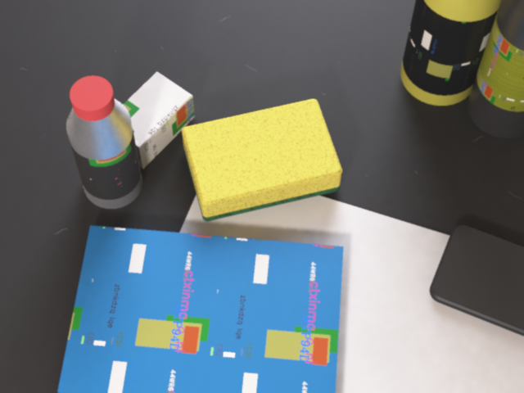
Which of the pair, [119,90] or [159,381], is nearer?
[159,381]

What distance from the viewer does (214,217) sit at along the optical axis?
2.578 feet

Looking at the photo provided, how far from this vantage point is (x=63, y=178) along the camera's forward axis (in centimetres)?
81.0

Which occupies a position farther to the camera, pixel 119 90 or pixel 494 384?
pixel 119 90

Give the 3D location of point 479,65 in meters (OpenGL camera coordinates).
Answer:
(0.179, 0.108, -0.817)

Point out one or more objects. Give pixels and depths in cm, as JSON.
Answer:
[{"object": "sponge", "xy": [261, 160], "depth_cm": 78.3}, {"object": "bottle", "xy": [103, 144], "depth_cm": 71.7}]

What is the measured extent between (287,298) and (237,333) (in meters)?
0.05

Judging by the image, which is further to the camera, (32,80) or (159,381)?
(32,80)

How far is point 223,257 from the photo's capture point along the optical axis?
2.495 ft

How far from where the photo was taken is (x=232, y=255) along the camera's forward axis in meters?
0.76

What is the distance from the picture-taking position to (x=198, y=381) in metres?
0.71

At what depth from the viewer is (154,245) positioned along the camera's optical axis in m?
0.77

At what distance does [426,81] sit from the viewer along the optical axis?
0.82 meters

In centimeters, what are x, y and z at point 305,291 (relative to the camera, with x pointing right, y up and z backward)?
(3.3, -7.2, -74.7)

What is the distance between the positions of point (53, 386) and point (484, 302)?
326mm

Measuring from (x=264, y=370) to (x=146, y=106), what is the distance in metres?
0.24

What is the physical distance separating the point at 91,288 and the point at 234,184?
13.5 centimetres

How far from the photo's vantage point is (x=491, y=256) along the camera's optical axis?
76.8cm
